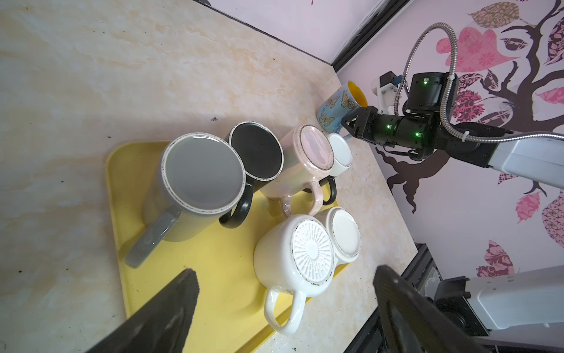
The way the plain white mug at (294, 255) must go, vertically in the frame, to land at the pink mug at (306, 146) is up.
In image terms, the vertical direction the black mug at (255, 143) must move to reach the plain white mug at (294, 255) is down.
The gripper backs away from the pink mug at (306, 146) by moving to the left.
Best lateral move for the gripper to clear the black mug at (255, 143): right.
